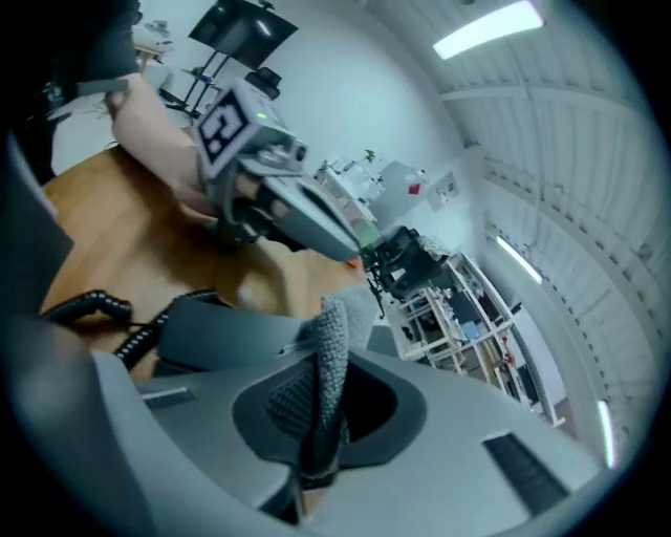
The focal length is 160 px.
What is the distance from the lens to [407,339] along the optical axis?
267.4 centimetres

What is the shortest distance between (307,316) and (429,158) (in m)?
2.978

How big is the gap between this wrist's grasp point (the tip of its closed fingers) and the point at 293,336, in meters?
0.029

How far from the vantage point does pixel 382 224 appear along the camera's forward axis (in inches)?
91.94

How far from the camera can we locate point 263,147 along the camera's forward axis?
0.116 metres

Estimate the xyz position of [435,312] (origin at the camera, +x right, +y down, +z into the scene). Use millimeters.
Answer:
(1734, 755, 2394)

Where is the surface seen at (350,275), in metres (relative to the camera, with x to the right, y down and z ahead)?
(0.044, 0.020, 0.428)

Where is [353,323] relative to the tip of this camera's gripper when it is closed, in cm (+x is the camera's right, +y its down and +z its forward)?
(2.1, -1.2, 0.6)

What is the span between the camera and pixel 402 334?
8.680ft

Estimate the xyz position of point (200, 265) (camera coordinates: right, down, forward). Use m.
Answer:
(-0.148, -0.002, 0.145)

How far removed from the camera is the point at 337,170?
1680 mm

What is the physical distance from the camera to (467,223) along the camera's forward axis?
2.719 metres

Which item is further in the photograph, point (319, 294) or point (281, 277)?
point (319, 294)

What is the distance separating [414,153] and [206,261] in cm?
289.0

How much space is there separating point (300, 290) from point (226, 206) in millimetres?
164

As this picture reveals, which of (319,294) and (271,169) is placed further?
(319,294)

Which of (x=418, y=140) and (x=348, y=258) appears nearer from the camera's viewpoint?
(x=348, y=258)

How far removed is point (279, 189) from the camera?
0.403 feet

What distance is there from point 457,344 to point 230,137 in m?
3.567

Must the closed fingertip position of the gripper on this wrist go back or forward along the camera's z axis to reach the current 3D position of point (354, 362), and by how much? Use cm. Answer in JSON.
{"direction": "back", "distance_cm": 2.7}

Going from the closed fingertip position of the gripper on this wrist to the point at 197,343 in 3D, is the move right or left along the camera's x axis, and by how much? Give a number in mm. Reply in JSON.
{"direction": "left", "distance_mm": 83}

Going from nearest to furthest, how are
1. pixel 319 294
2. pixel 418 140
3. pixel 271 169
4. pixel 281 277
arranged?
pixel 271 169
pixel 281 277
pixel 319 294
pixel 418 140

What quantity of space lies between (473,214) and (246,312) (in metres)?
4.021

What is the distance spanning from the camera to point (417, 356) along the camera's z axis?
2.126 metres

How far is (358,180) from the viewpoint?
4.696 ft

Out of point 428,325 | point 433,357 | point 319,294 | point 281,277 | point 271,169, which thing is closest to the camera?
point 271,169

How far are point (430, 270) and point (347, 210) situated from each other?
1.522 m
